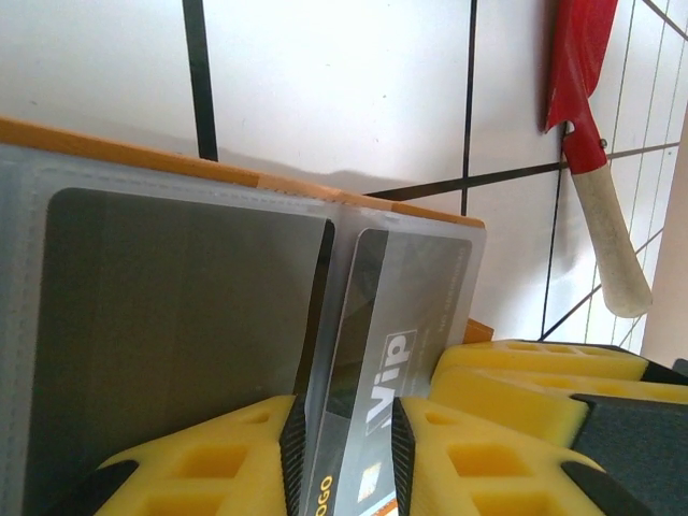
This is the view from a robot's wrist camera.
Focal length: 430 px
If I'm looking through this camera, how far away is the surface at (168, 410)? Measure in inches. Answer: 2.9 in.
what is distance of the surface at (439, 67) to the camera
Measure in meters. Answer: 0.130 m.
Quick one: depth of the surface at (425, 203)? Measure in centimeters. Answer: 13.8 cm.
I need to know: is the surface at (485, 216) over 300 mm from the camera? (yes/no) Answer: No.
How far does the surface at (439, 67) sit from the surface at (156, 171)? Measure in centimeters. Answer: 9.8 cm.
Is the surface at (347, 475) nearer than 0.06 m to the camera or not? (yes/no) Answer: No.
